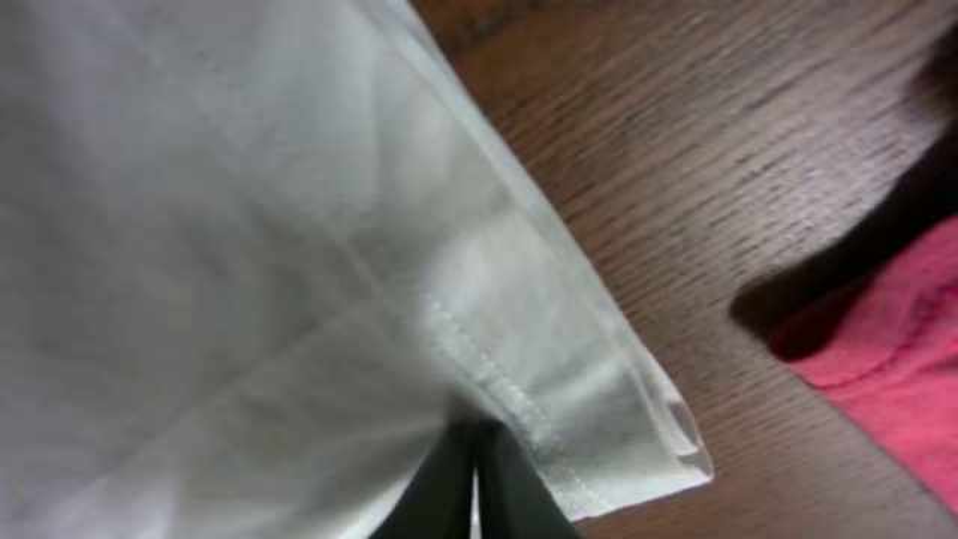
**Question:** Does the part of the red cloth at <870, 343> lie within pixel columns 0 to width / 2?
**Answer:** No

**Question:** After a quarter turn to the left, which edge would the red cloth at <870, 343> be closer to, the top or bottom?
**Answer:** Top

